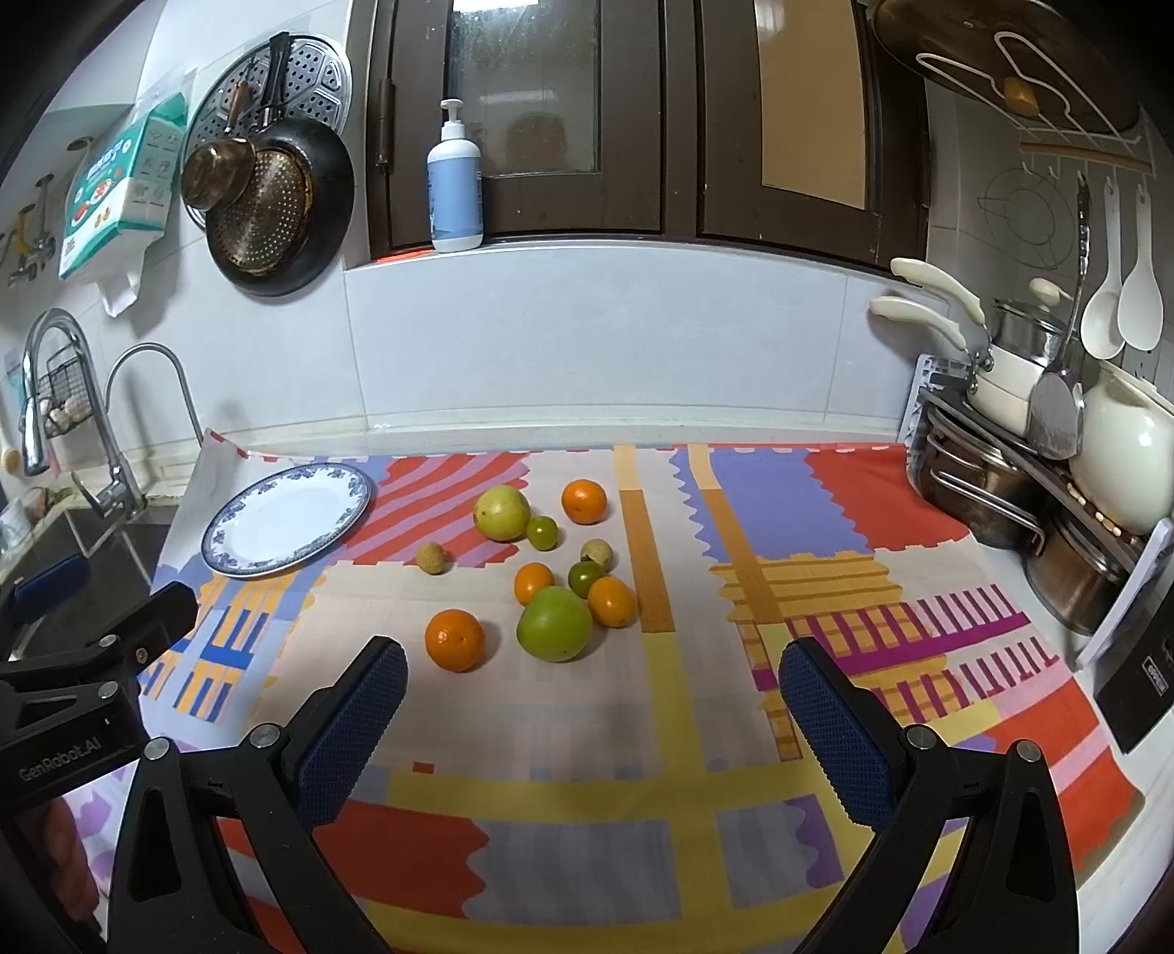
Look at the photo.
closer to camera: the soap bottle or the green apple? The green apple.
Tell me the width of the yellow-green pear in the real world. Roughly 4.9 centimeters.
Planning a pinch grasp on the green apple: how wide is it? Roughly 4.7 centimeters.
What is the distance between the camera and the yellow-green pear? Roughly 38.0 centimeters.
